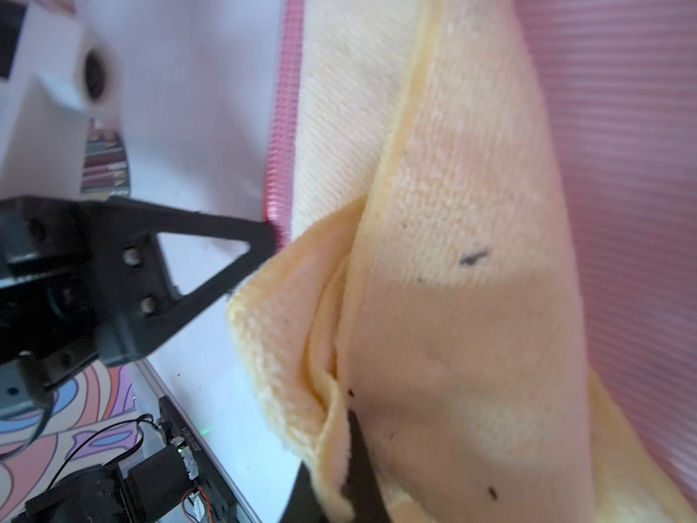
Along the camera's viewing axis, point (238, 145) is 18.0 cm out.
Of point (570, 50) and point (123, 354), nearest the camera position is point (570, 50).
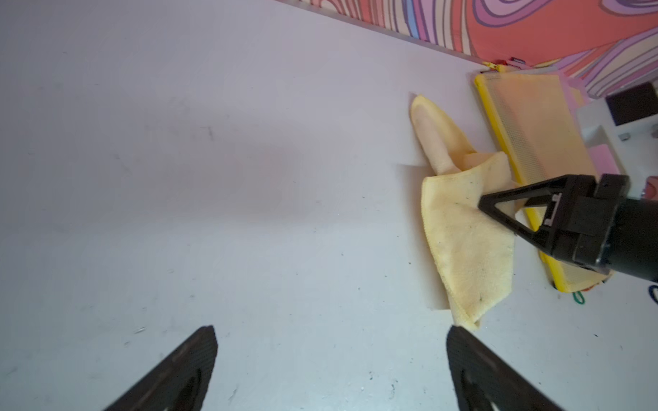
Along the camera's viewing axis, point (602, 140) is 48.5 cm out.
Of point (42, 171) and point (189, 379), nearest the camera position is point (189, 379).
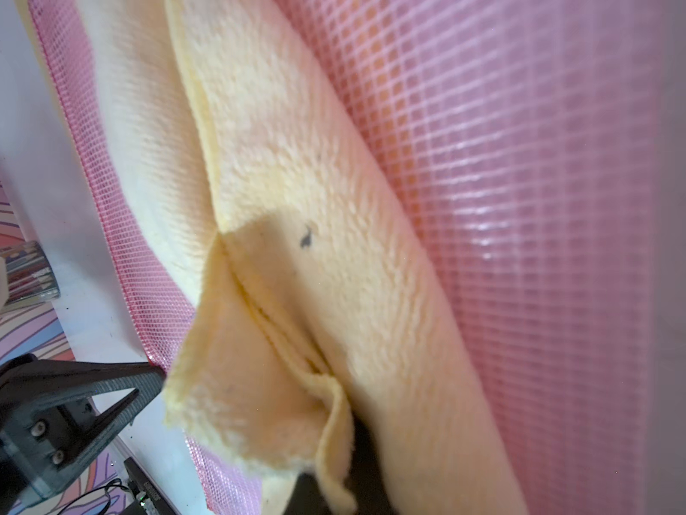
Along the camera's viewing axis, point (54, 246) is 35.1 cm out.
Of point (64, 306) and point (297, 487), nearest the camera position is point (297, 487).
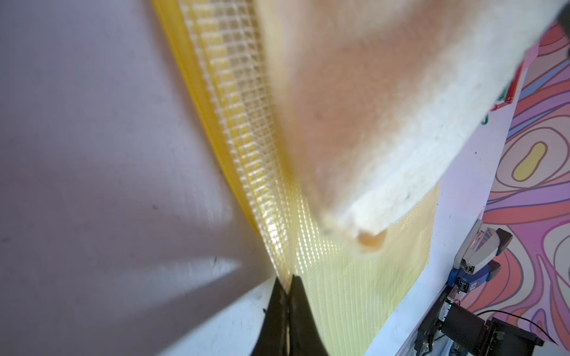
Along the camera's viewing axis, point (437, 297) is 39.2 cm out.
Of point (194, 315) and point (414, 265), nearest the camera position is point (194, 315).
